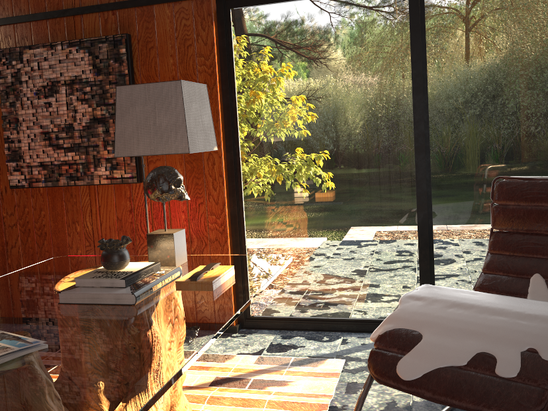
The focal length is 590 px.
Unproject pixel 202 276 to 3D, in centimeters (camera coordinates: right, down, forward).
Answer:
(-25, 25, 203)

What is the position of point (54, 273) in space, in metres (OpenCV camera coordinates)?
(-0.90, 0.28, 2.39)

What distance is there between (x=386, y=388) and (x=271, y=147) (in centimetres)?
145

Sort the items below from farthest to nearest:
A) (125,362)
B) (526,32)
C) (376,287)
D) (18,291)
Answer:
(376,287)
(526,32)
(18,291)
(125,362)

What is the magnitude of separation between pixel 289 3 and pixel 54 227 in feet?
6.54

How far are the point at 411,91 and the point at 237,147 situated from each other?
1.02 meters

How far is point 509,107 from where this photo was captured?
3068 mm

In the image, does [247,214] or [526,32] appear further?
[247,214]

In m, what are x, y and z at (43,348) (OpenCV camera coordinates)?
(-0.59, 0.36, 1.49)

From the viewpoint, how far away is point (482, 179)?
3.15m

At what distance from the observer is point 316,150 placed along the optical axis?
3295 mm

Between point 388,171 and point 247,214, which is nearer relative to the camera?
point 388,171

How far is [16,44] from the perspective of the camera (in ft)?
11.7

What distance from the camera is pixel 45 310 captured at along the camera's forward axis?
184 centimetres

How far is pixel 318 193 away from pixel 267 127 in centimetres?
47

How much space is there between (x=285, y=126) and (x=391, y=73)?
64 cm

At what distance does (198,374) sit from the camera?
2871 millimetres

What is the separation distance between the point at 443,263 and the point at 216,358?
1.33m

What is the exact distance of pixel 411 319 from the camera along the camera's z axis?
2004mm

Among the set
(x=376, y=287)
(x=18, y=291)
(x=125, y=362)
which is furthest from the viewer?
(x=376, y=287)

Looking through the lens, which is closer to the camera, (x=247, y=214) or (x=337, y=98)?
(x=337, y=98)

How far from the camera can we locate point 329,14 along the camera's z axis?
3.18m

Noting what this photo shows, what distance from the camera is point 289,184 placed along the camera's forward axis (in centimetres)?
336
